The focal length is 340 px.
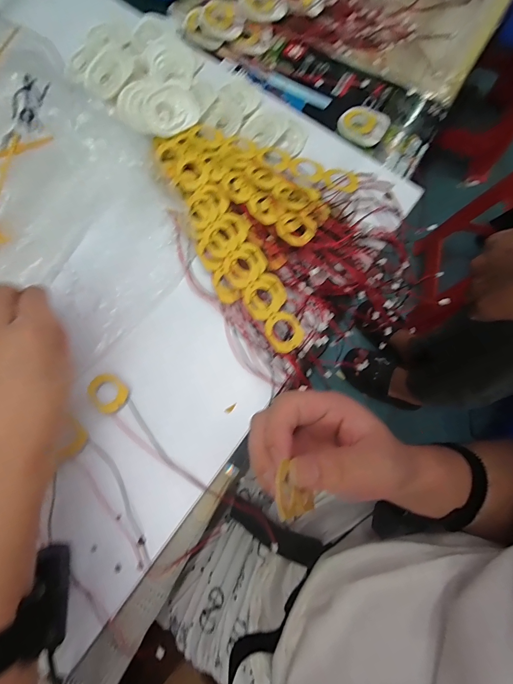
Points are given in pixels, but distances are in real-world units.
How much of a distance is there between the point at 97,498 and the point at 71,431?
6.7 cm

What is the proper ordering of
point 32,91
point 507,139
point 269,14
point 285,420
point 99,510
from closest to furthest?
point 285,420, point 99,510, point 32,91, point 269,14, point 507,139

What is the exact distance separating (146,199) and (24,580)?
34.3cm

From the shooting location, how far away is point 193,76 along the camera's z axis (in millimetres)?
388

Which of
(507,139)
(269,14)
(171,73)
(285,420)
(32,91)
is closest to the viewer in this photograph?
(285,420)

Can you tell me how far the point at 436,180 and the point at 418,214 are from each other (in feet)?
0.412

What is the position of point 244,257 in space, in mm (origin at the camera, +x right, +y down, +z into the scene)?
(-12, -87, 342)

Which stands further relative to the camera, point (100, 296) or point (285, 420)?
point (100, 296)

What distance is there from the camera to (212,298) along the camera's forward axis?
1.153 feet

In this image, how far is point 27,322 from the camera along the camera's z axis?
252 mm

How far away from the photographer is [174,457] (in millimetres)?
323

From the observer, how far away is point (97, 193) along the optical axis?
14.06 inches

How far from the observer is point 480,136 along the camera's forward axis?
112.3cm

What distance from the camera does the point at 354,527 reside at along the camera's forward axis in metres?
0.402

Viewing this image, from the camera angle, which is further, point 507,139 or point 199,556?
point 507,139

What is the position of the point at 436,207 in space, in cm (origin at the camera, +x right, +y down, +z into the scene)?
(69.0, -51.6, 129.2)

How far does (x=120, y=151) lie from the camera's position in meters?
0.362

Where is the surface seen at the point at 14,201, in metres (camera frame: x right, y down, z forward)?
(-0.249, -0.145, 0.348)

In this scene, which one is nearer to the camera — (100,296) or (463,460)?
(463,460)

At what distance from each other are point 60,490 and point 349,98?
0.569 meters

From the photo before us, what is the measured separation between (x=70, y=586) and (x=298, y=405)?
0.257 meters

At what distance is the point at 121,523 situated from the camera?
1.017 ft

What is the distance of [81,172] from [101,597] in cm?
41.0
